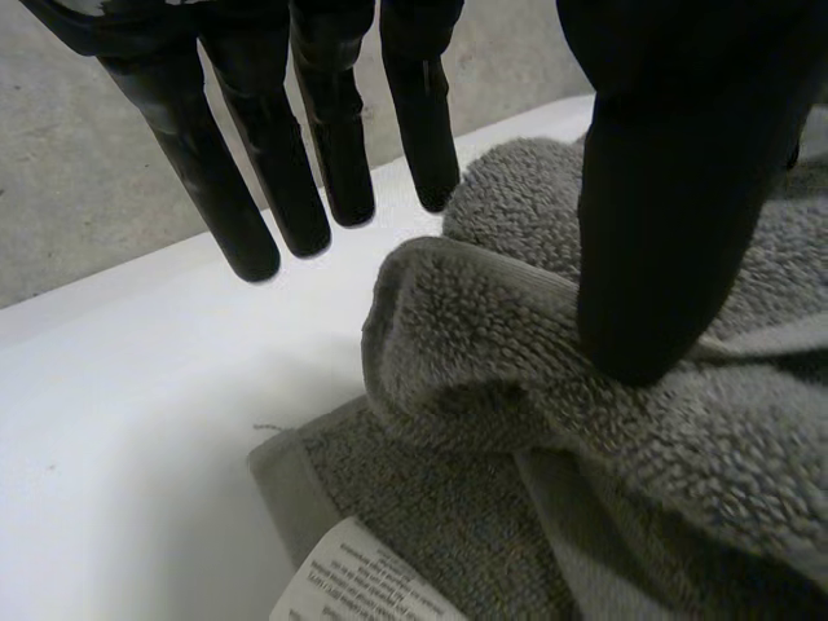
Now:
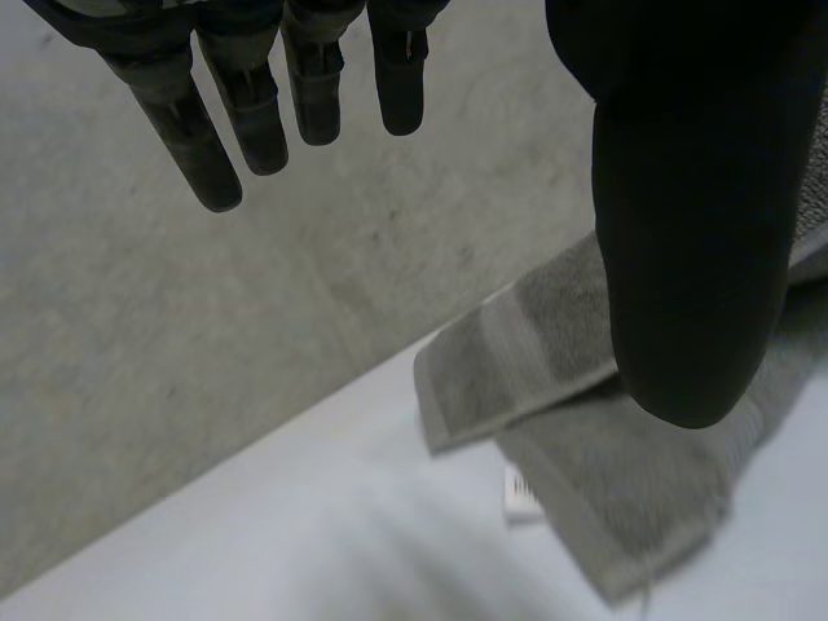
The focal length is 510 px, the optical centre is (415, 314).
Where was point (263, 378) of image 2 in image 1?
[123, 198]
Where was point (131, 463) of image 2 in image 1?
out of view
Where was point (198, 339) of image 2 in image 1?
[42, 134]
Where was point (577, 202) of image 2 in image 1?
[483, 89]
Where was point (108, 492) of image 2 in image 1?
out of view
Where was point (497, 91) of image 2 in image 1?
out of view
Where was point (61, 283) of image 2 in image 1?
out of view
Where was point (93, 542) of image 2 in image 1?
out of view
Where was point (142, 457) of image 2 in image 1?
out of view
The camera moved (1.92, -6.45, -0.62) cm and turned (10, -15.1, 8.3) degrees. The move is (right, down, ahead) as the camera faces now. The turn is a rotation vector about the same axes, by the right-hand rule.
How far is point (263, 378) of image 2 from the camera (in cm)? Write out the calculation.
Same point in image 1: (123, 198)
Lens distortion: small
Without the rotation = (123, 198) rotated by (-10, 15.1, -8.3) degrees = (279, 325)
Disparity in y = 325 - 378 = -53 px
Pixels from centre = 325 - 314 = 11 px
Depth = (focal length · move down - pixels from centre · move ahead) / disparity = (510 · (-6.45) - 11 · (-0.62)) / (-53) = (-3289.5 - (-6.82)) / (-53) = -3282.68 / (-53) = 61.9 cm
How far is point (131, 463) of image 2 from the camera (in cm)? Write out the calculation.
Same point in image 1: out of view, so can't triangulate
Depth by eye ≈ 55.7 cm
